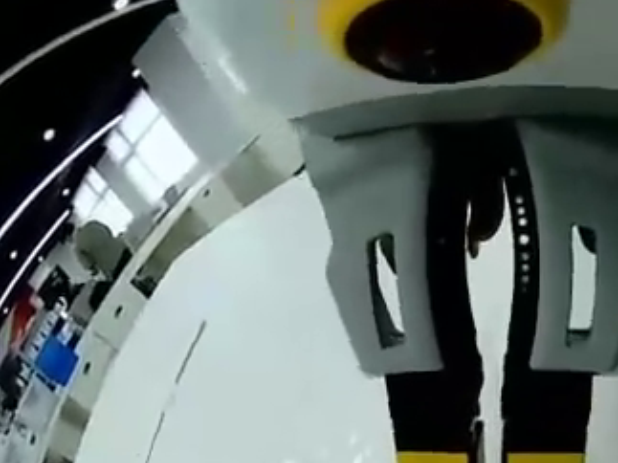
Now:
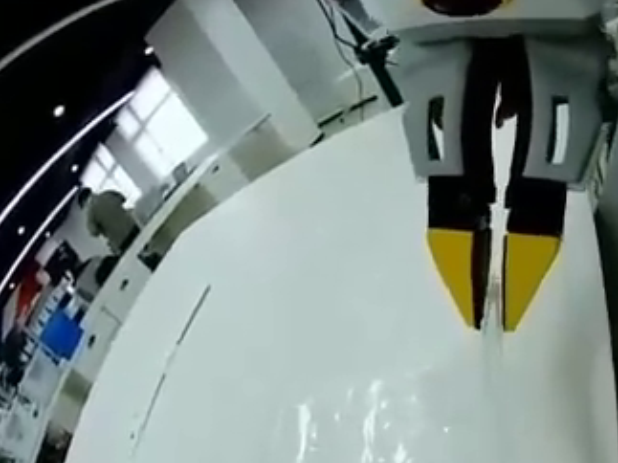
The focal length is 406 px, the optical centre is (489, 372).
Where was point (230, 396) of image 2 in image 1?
[235, 431]
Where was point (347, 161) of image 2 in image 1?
hidden
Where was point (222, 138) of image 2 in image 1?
[213, 161]
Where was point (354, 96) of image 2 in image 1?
hidden
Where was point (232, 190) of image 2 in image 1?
[225, 215]
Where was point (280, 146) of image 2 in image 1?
[270, 169]
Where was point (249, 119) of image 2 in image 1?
[239, 141]
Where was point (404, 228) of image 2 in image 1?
hidden
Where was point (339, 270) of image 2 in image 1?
hidden
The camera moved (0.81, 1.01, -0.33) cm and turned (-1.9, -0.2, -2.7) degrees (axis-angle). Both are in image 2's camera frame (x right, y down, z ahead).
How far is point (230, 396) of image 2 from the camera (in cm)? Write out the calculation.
Same point in image 1: (235, 431)
Lens distortion: too large to triangulate
Estimated depth ≈ 33.6 cm
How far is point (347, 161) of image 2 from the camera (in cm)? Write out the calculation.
Same point in image 1: hidden, so can't triangulate
Estimated depth ≈ 58.0 cm
